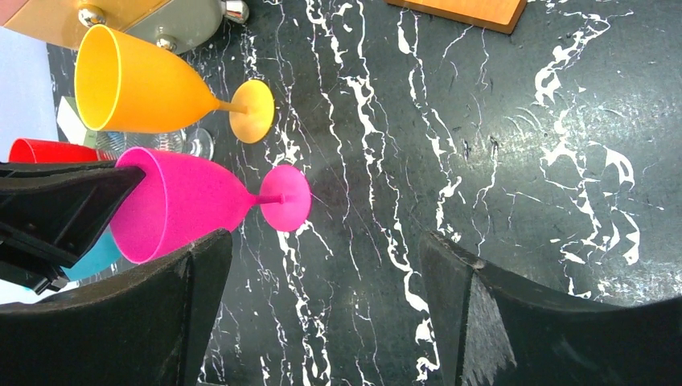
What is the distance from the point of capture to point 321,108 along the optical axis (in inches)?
14.31

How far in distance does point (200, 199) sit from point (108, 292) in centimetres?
18.2

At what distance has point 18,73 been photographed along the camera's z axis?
715 millimetres

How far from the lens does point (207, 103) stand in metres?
0.34

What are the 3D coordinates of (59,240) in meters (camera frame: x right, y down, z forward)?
(-0.194, 0.030, 0.238)

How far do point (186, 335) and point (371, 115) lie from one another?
268mm

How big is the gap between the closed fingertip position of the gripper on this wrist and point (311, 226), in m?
0.23

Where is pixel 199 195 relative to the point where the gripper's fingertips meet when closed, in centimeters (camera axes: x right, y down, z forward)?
(-9.5, -1.8, 10.2)

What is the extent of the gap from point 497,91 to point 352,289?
22.3 centimetres

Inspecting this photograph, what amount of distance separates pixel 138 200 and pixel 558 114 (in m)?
0.33

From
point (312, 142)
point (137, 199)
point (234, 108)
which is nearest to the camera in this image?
point (137, 199)

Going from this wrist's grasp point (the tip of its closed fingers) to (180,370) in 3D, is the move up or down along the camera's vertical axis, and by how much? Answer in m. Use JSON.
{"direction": "down", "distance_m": 0.033}

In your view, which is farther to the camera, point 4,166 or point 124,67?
point 124,67

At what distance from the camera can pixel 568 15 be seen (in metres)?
0.25

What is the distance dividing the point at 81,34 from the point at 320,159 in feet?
0.98

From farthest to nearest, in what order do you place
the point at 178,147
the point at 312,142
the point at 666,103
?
the point at 178,147 → the point at 312,142 → the point at 666,103

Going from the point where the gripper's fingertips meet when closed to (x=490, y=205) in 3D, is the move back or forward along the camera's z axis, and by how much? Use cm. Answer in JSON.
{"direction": "forward", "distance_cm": 12.9}

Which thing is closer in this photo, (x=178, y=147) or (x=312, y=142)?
(x=312, y=142)

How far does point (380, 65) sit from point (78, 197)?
0.878 feet

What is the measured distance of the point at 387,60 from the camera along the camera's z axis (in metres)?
0.32

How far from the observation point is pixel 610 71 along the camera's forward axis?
23.4 cm

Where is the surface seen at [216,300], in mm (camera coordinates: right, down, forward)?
(-47, 39, 132)

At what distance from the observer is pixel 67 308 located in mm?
64

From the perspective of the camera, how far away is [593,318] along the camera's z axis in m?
0.05

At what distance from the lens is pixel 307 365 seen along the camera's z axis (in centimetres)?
38.4

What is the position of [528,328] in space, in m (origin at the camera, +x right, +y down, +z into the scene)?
(0.035, 0.025, 0.065)
